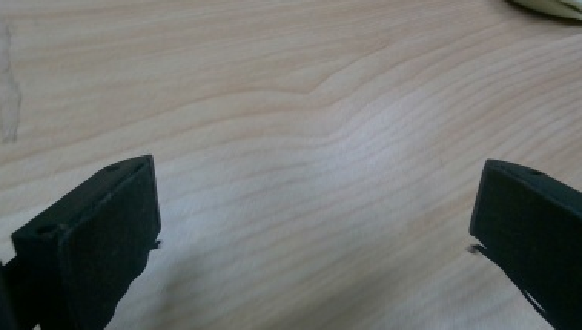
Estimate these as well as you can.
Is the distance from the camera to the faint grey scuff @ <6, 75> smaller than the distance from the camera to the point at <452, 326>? Nope.
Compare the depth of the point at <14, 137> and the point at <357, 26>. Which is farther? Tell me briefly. I think the point at <357, 26>.
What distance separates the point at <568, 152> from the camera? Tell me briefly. 6.2 inches or so.
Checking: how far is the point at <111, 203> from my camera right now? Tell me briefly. 2.7 inches, roughly.
